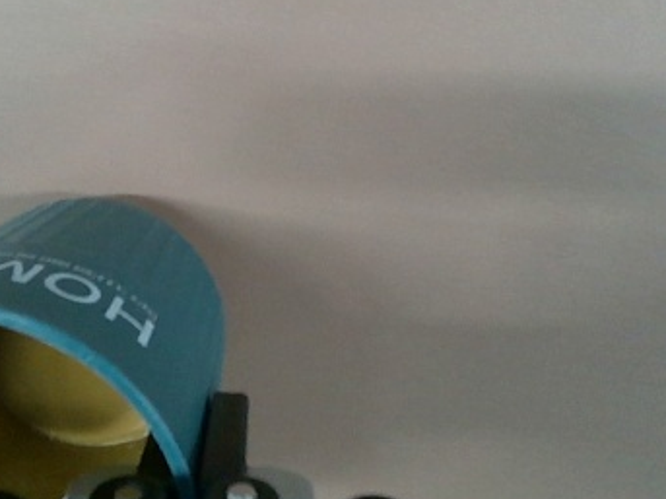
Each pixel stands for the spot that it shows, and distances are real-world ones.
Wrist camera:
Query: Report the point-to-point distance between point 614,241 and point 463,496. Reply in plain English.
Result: The actual distance between point 614,241 and point 463,496 is close to 0.096m.
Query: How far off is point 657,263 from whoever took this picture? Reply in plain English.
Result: Along the camera's viewing axis, point 657,263 is 0.238m out.
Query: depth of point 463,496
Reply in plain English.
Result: Point 463,496 is at a depth of 0.260m.
